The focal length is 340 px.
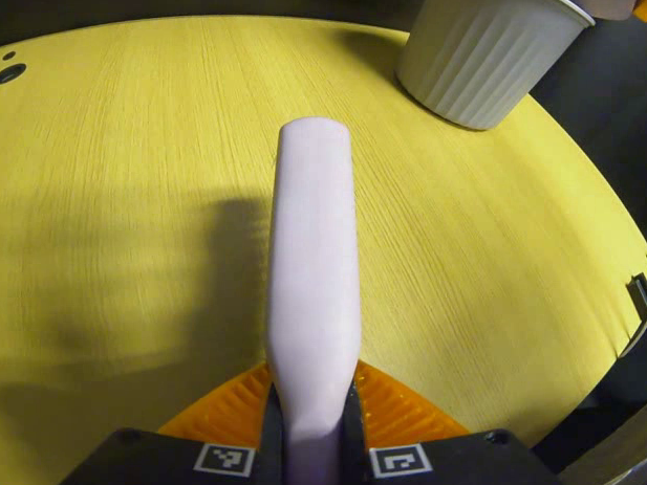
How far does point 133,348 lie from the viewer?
0.561 feet

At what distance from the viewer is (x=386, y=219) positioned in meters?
0.270

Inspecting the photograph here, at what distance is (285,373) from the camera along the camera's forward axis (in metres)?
0.106

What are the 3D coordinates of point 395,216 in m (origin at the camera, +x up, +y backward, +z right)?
(0.024, -0.275, 0.061)

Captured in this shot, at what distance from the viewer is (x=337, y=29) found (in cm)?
41.9

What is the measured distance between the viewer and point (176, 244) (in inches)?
8.29

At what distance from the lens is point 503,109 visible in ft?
1.135

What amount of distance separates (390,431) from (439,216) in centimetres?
23.4

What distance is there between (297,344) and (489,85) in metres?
0.371

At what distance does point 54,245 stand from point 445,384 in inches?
11.79

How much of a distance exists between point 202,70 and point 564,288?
1.557ft

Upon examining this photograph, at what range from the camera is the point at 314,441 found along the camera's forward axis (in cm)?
9.8

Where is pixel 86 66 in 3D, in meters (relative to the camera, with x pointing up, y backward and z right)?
(0.218, -0.256, -0.267)

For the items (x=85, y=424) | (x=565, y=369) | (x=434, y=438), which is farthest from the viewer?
(x=565, y=369)

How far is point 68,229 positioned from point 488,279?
1.106ft

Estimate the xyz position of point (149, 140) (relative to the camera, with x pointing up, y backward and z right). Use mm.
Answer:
(94, -241, -145)

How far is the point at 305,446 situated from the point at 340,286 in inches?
2.68

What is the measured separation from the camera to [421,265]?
0.842ft

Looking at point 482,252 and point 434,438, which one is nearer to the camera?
point 434,438

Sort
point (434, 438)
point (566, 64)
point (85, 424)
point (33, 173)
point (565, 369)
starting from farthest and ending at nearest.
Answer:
1. point (566, 64)
2. point (565, 369)
3. point (33, 173)
4. point (85, 424)
5. point (434, 438)

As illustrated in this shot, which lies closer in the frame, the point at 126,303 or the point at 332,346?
the point at 332,346

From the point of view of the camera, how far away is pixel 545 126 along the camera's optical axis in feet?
1.582

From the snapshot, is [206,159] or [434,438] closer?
[434,438]
